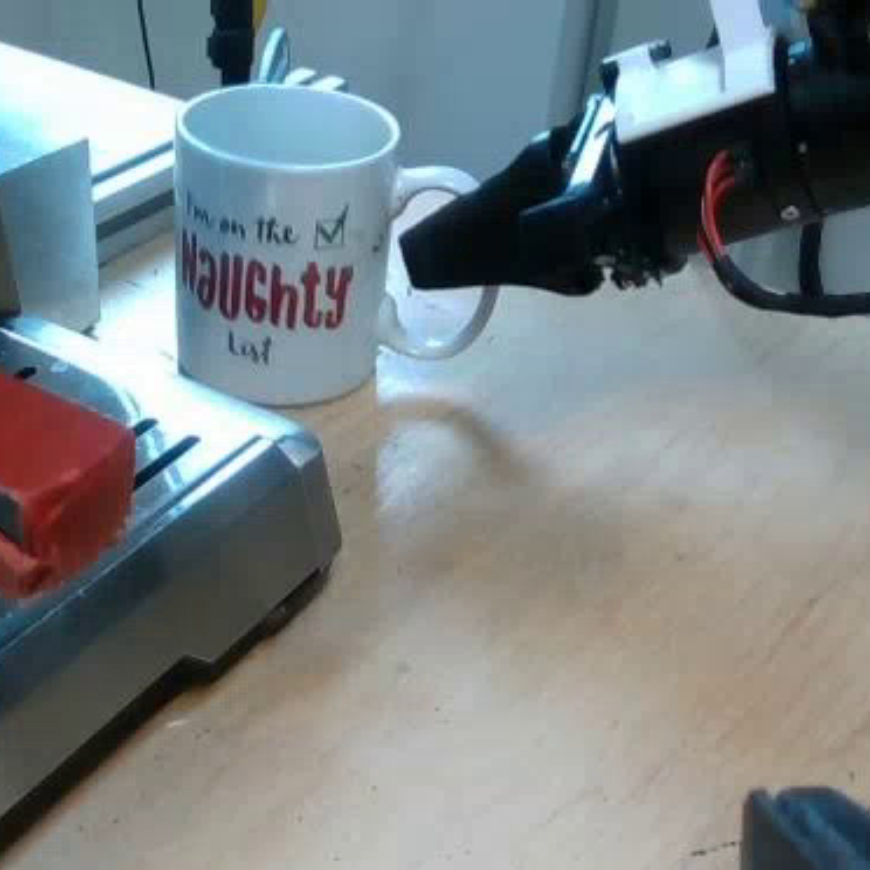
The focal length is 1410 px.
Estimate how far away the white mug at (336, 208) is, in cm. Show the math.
Actual size ≈ 11.5 cm
Edges: (336, 92), (336, 396)
Apparent size = 396 - 92 = 304 px
Distance = focal length × actual size / apparent size = 1410 × 11.5 / 304 = 53.3 cm
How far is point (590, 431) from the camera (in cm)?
54.0
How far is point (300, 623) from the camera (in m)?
0.44
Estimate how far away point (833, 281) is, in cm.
124.7
